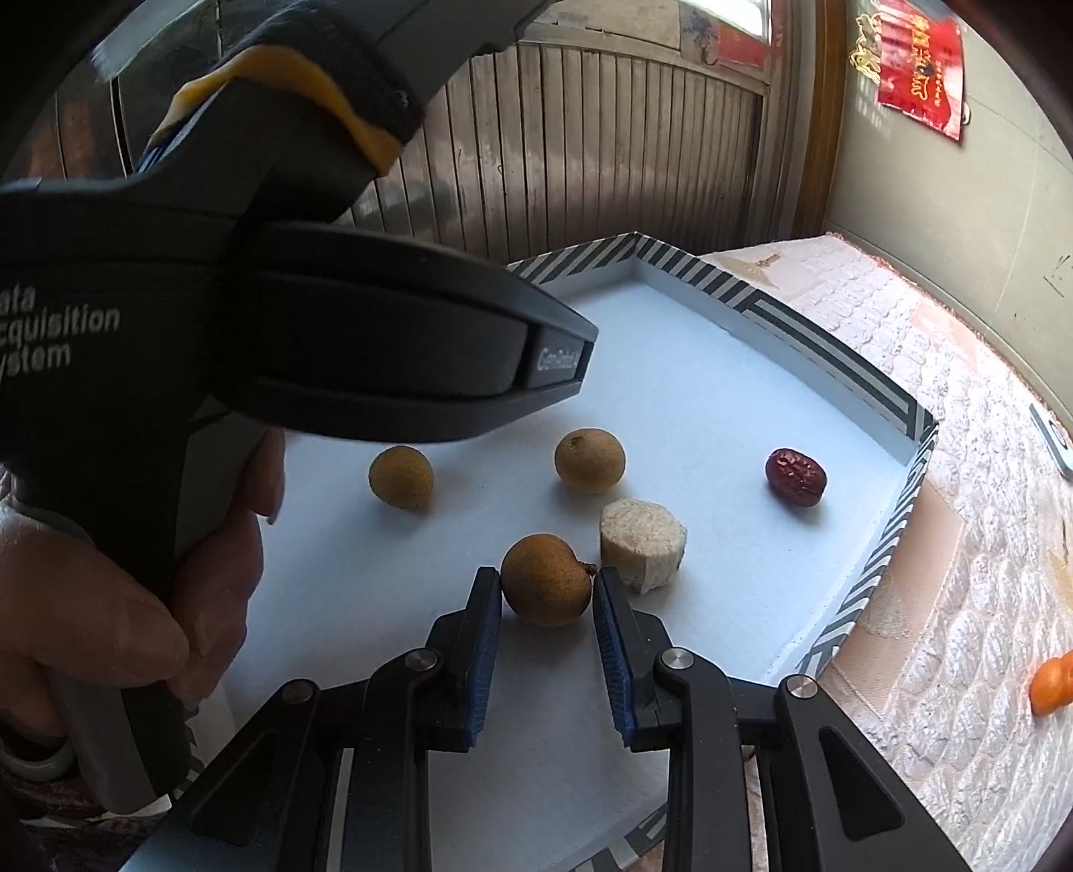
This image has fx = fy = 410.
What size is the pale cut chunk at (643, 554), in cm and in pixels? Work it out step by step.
Physical span ≈ 3.0 cm
Opposite edges: (643, 501), (643, 593)
Span in pixels = 593 - 501 = 92 px
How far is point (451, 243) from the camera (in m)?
0.30
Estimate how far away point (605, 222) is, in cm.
37.5
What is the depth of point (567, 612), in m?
0.11
